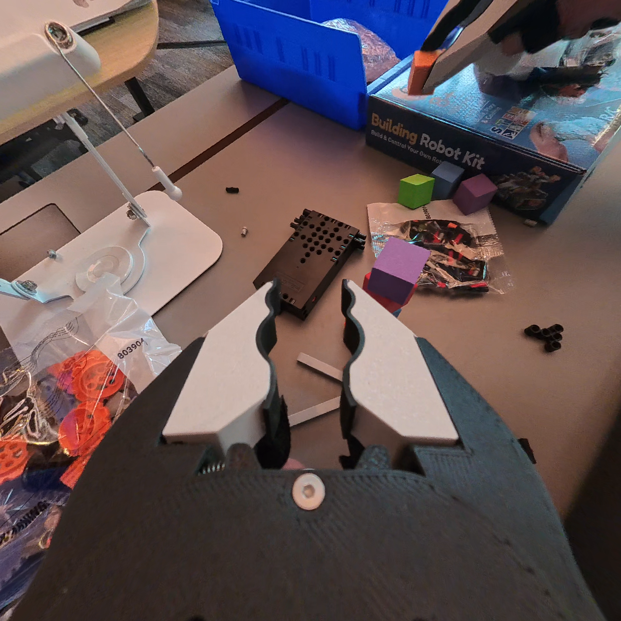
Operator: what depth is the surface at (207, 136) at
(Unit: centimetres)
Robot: 39.3
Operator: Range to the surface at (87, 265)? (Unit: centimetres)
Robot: 28.9
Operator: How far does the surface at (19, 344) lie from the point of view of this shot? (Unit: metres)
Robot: 0.230
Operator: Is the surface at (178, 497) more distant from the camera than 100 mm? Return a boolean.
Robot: false
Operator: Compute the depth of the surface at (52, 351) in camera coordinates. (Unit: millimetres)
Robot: 227
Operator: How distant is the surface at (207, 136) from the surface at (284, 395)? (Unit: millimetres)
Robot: 399
